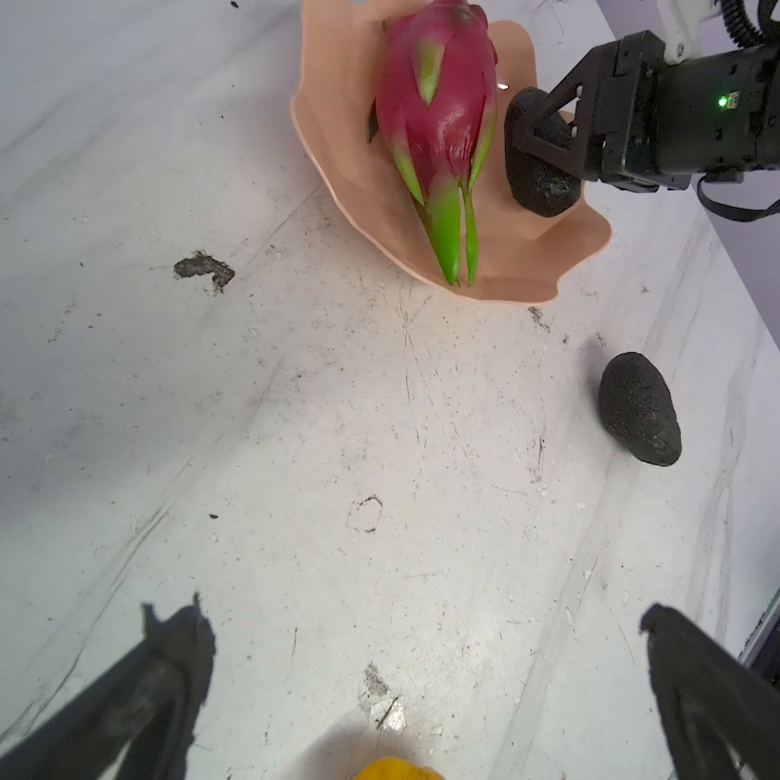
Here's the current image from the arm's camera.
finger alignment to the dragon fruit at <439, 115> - 2 mm to the right and 105 mm up
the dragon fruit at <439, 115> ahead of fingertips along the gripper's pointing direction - 252 mm
